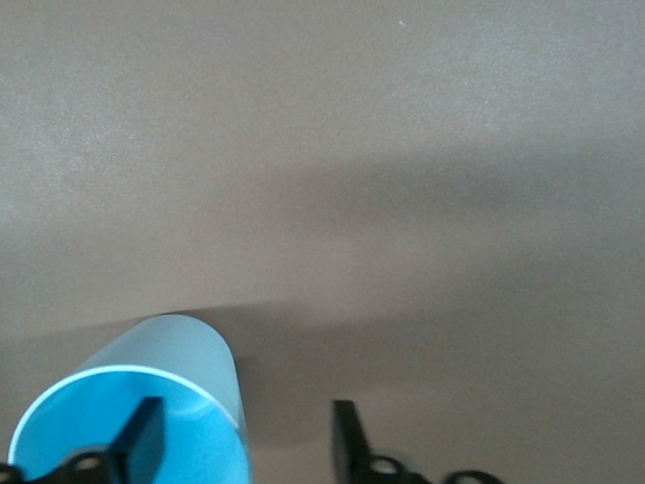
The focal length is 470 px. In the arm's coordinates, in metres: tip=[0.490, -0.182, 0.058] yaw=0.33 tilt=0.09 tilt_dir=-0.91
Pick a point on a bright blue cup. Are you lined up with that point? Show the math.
Bright blue cup: pixel (183, 358)
Where the gripper would land: (247, 438)
Gap right in the image: about -0.022 m
Gap up in the image: about 0.030 m
Image right, in the arm's axes = (cos(yaw), sin(yaw)) = (cos(0.33), sin(0.33)) = (0.946, 0.324)
Image up, in the arm's axes = (-sin(yaw), cos(yaw)) = (-0.324, 0.946)
Move = gap right * image right + gap up * image up = -0.022 * (0.946, 0.324) + 0.030 * (-0.324, 0.946) = (-0.031, 0.021) m
New position = tip + move = (0.490, -0.182) + (-0.031, 0.021) = (0.459, -0.161) m
Distance to move = sqrt((-0.031)^2 + 0.021^2) = 0.037 m
Lined up (within 0.02 m)? 0.037 >= 0.02, so no
